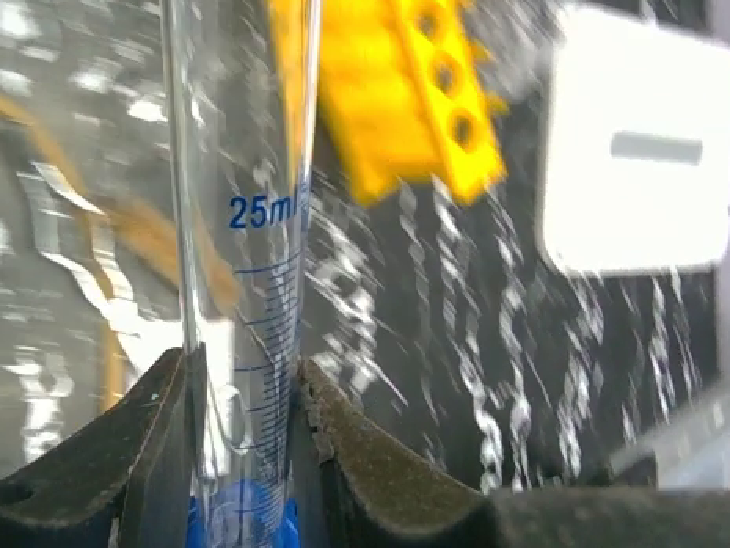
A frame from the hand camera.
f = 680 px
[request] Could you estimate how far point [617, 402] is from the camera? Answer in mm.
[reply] 705
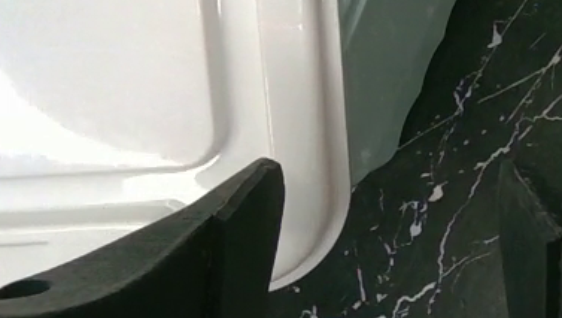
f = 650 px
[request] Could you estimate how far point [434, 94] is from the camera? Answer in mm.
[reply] 318
